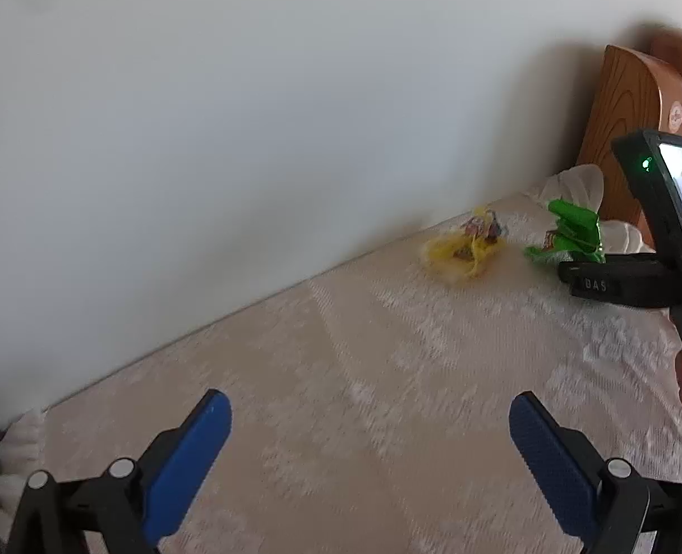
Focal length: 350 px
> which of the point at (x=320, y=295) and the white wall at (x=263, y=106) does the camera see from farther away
The point at (x=320, y=295)
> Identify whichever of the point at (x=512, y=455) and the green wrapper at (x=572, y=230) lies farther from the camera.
The green wrapper at (x=572, y=230)
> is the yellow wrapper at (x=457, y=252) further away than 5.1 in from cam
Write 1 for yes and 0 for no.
1
